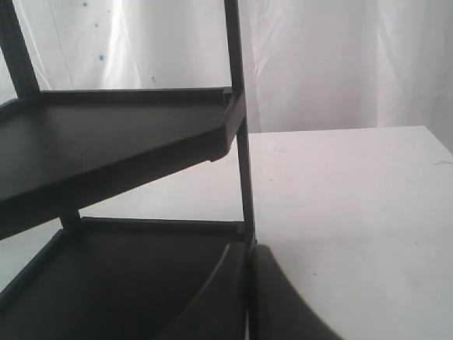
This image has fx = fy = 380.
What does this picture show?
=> A black tiered rack with empty shelves stands on a white surface in front of a pale, translucent sheet.
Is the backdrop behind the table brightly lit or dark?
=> Bright
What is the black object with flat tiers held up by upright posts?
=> A shelf rack
Please report the left/right offset of the rack @ x=117, y=132 from the gripper.
=> The left-right offset of the rack @ x=117, y=132 with respect to the end effector is 0.089 m to the left.
